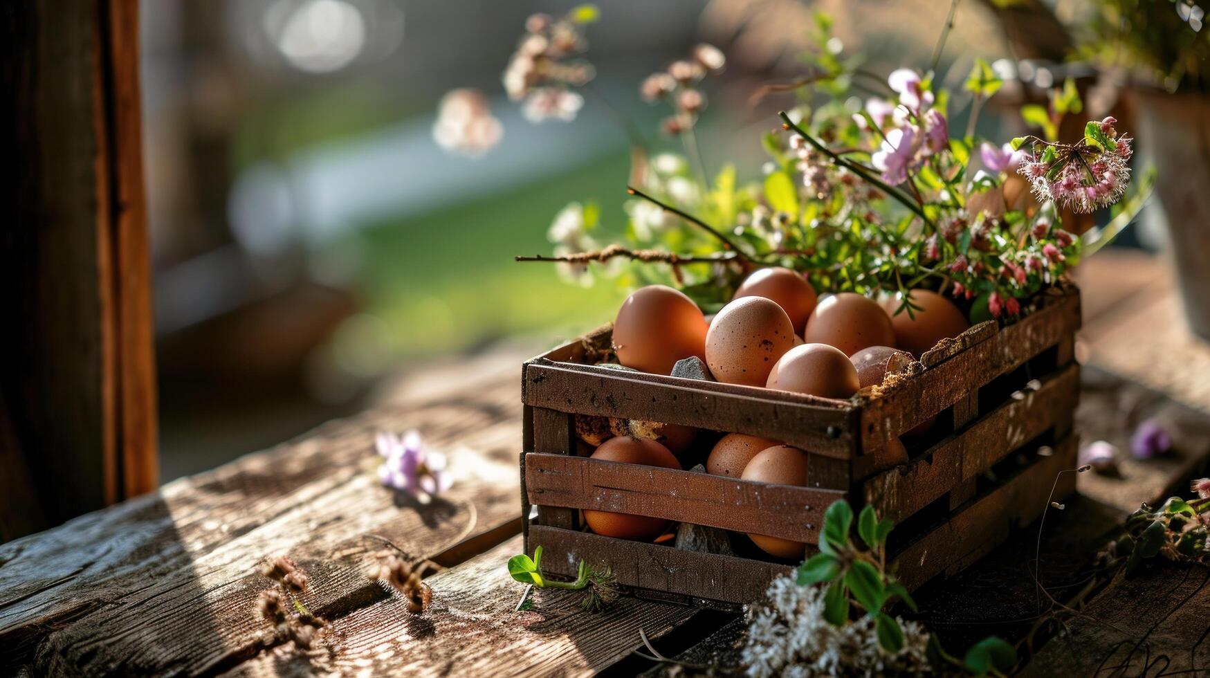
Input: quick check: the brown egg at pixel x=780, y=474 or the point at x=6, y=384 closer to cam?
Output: The brown egg at pixel x=780, y=474
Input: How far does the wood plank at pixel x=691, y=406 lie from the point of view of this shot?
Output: 80.2 cm
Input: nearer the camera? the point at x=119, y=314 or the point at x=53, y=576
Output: The point at x=53, y=576
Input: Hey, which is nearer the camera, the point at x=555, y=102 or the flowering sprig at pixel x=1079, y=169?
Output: The flowering sprig at pixel x=1079, y=169
